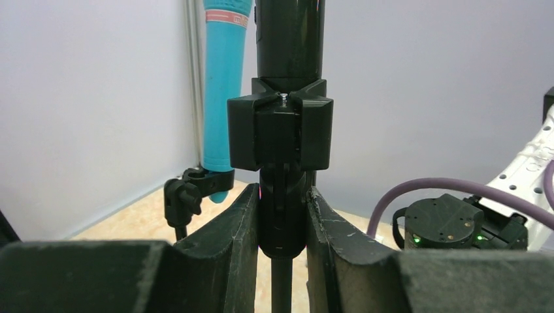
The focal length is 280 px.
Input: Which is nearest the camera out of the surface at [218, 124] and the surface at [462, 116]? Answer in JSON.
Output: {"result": "surface at [218, 124]"}
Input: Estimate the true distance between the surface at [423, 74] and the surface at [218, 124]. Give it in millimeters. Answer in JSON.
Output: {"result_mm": 531}
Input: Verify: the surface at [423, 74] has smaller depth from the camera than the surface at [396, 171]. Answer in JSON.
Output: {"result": true}
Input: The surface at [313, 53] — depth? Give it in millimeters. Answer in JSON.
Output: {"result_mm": 117}
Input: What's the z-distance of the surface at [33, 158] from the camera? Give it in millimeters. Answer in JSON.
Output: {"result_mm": 536}
